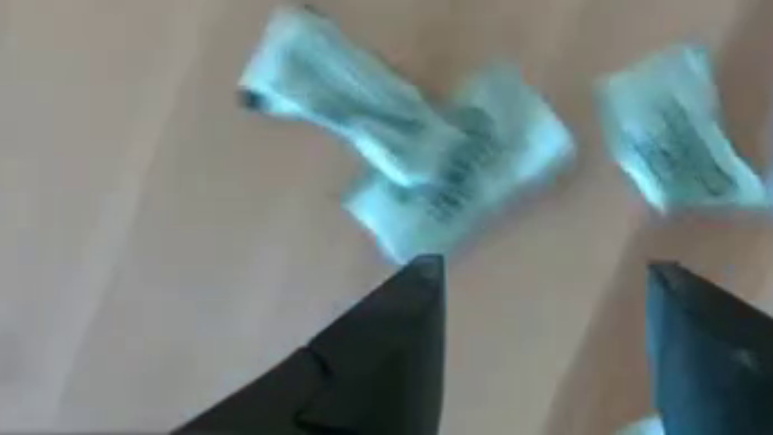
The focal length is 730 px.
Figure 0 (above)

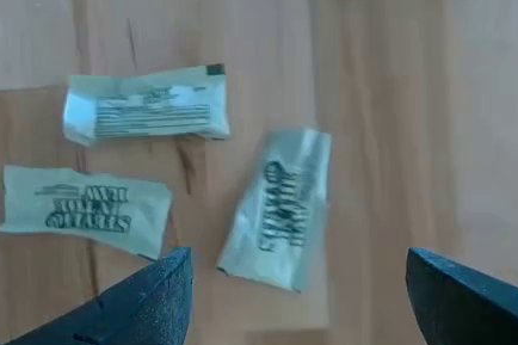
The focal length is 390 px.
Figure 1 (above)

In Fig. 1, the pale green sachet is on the left.
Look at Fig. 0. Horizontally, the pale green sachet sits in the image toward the right.
